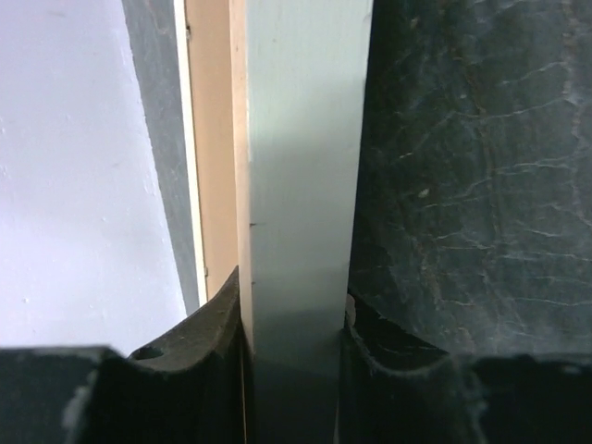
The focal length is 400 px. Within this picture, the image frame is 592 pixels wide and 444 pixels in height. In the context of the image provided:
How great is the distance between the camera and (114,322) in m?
0.581

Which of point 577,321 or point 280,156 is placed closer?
point 280,156

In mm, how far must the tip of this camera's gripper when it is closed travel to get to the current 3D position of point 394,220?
76

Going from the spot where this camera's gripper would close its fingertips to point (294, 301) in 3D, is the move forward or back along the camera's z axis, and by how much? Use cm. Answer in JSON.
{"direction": "back", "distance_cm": 5.8}

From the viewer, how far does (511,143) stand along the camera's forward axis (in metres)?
0.144

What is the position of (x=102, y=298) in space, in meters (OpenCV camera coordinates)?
(-0.279, 0.110, 0.572)

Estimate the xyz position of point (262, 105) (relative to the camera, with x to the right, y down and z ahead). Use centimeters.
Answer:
(-0.6, -2.2, 7.7)

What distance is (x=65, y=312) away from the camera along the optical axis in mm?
549

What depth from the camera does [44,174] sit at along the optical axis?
531mm

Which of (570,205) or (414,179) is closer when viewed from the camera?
(570,205)

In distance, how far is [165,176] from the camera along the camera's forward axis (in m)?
0.547

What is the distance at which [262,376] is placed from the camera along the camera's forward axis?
0.316 ft

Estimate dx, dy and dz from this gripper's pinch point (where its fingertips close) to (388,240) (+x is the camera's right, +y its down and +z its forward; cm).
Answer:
(5.0, -1.0, 5.8)

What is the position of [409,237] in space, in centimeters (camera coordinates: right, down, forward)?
(5.5, 0.7, 19.4)

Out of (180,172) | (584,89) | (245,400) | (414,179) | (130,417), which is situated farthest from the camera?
(180,172)

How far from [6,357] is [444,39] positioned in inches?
6.73

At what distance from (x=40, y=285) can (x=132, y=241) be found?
130 mm

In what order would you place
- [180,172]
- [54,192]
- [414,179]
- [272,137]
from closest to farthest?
1. [272,137]
2. [414,179]
3. [180,172]
4. [54,192]

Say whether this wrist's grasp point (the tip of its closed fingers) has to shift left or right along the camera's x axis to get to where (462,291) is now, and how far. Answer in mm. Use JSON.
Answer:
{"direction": "right", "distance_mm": 75}

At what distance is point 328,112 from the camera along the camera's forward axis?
0.079 metres

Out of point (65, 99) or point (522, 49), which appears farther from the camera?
point (65, 99)

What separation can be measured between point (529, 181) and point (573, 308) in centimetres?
4.6

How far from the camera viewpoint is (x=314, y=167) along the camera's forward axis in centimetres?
8.2

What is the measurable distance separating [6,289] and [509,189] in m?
0.591

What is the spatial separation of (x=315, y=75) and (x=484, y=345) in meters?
0.147

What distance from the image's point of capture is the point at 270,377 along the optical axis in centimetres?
9.7

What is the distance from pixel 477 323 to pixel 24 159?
570 millimetres
